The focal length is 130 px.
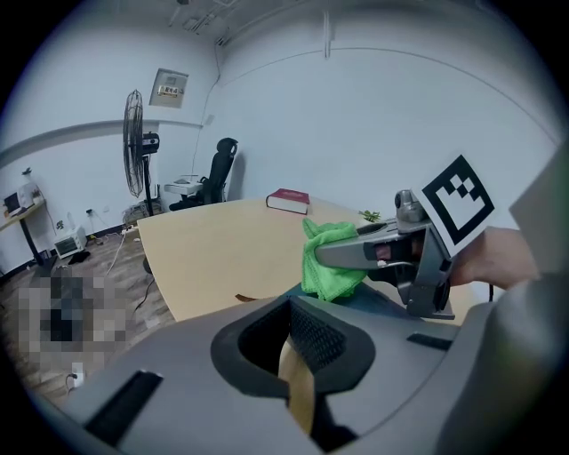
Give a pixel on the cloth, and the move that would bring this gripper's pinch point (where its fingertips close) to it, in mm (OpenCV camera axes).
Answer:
(331,277), offset (44, 6, 43)

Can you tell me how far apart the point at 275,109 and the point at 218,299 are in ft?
5.072

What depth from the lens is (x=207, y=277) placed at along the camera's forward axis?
179 mm

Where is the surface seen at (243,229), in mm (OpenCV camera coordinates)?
(-116, 3, 339)

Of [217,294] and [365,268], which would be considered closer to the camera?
[365,268]

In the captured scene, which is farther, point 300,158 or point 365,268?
point 300,158

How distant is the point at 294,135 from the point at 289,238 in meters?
1.111

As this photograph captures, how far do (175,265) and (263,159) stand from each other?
1350 mm

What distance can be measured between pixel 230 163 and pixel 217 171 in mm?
274

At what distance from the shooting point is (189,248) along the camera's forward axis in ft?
0.748

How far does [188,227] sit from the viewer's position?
0.296 metres

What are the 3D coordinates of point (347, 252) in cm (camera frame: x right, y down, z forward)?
(6.3, 2.6, 13.4)

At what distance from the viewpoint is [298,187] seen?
46.24 inches

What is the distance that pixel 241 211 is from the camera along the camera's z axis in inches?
18.18

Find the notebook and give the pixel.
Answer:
(372, 299)

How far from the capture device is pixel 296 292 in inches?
6.71

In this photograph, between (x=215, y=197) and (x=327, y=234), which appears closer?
(x=327, y=234)

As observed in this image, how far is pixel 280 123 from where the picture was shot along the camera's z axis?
1081 mm

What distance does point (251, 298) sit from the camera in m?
0.164
